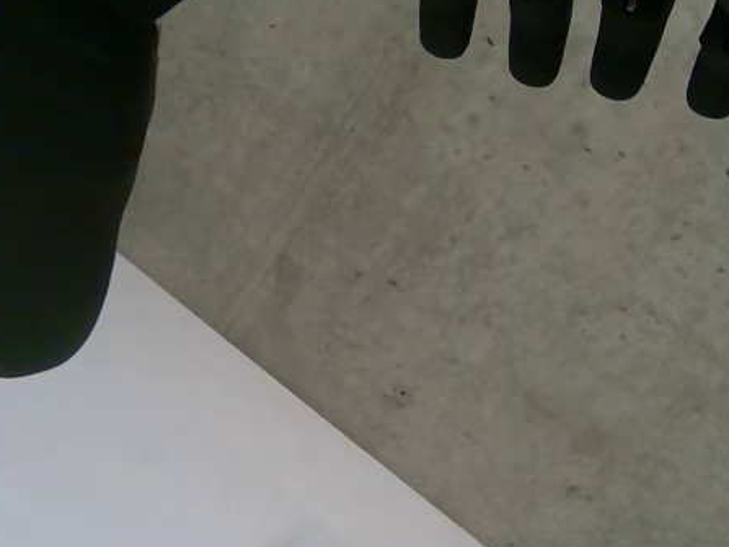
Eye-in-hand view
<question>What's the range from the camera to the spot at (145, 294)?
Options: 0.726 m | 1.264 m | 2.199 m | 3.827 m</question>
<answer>0.726 m</answer>
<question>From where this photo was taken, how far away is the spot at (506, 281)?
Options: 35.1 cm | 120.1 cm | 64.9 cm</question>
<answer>64.9 cm</answer>
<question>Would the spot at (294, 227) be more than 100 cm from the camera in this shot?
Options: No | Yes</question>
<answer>No</answer>
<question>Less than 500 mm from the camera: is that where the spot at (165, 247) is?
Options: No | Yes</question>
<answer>No</answer>
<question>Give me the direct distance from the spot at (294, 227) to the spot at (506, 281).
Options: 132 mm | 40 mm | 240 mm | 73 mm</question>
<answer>240 mm</answer>
